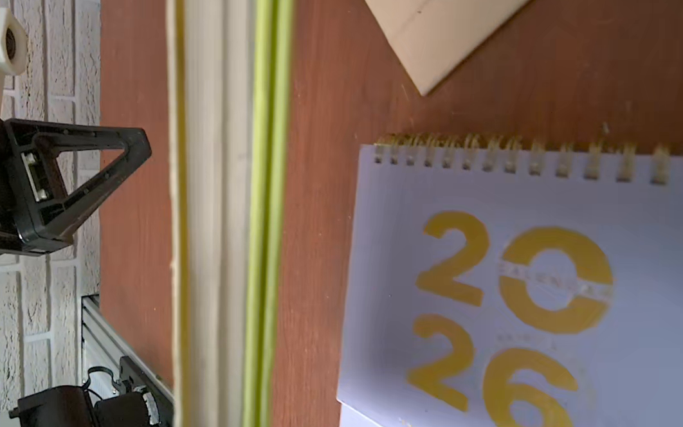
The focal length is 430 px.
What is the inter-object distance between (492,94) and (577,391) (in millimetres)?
117

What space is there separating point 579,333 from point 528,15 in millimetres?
120

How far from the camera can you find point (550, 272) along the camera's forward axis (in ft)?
0.61

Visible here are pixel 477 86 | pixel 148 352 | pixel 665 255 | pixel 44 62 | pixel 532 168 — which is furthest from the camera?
pixel 44 62

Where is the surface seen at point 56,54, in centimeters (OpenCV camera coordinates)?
(-44.9, -23.9, 60.8)

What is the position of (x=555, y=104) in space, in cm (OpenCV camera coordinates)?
(8.0, -4.0, 20.3)

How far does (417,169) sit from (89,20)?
673mm

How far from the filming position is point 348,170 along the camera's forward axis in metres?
0.27

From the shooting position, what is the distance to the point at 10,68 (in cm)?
24.1

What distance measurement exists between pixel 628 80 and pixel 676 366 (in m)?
0.09

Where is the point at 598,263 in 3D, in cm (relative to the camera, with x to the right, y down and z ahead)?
(8.4, 1.7, 17.7)

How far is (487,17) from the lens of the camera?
0.22 metres

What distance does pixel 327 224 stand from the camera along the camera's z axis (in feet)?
0.93

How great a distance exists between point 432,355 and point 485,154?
8.8 cm

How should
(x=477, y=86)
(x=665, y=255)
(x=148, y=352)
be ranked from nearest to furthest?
(x=665, y=255) → (x=477, y=86) → (x=148, y=352)

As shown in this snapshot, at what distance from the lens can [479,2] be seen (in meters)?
0.22

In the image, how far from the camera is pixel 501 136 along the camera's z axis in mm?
215

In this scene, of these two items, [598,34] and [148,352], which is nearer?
[598,34]

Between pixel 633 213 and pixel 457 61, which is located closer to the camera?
pixel 633 213

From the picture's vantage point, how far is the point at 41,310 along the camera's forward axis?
0.63 meters

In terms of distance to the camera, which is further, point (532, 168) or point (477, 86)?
point (477, 86)

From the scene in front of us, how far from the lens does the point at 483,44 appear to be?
0.725 ft

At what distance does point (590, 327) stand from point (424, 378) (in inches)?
2.85
